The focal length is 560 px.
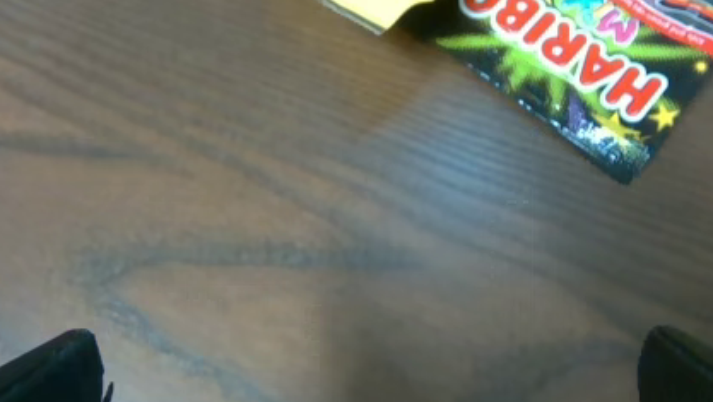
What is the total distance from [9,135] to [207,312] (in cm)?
11.0

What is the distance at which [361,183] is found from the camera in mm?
209

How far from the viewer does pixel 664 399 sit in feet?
0.287

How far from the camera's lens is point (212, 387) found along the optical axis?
0.584 ft

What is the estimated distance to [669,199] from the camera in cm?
20.8

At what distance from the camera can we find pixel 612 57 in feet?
0.735

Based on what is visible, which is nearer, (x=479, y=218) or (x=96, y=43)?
(x=479, y=218)

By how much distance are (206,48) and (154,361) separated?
129 millimetres

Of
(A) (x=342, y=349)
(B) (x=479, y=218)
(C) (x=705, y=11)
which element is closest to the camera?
(A) (x=342, y=349)

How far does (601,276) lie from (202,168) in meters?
0.150

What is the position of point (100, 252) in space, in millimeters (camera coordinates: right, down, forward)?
(-90, 18, 196)

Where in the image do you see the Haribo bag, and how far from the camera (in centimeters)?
(624, 17), 22.8 centimeters

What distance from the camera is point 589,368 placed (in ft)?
0.596

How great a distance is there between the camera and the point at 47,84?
0.743 feet

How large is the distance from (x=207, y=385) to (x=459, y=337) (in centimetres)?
8.2

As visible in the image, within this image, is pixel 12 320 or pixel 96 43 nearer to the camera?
pixel 12 320

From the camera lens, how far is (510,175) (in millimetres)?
211

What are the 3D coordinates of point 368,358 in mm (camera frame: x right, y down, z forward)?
(4, 51, 182)
